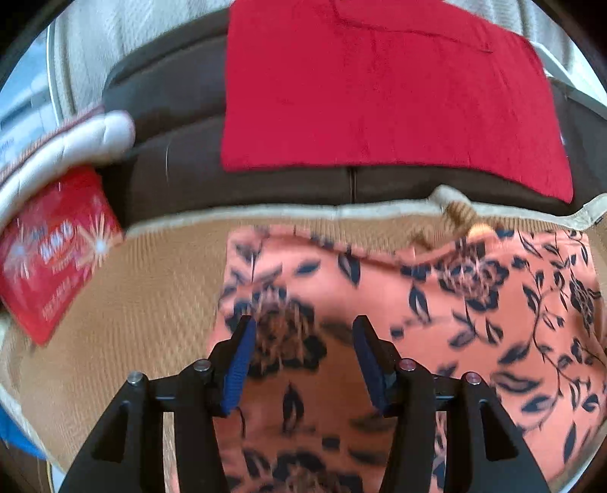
i need the depth for the spot at (134, 148)
(in m) No need to be exact. Number only.
0.38
From this vantage point, how far off is the spot at (129, 281), in m? No need to be exact. Number only.
0.29
What is the true 3D distance from the spot at (471, 413) to the spot at (273, 77), in m? No need to be exact. Number only.
0.50
What distance separates the spot at (471, 413) from the camera, in m? No need to be exact. Number only.
0.05
is the spot at (191, 307) behind the spot at (273, 77) depth-wise
No.
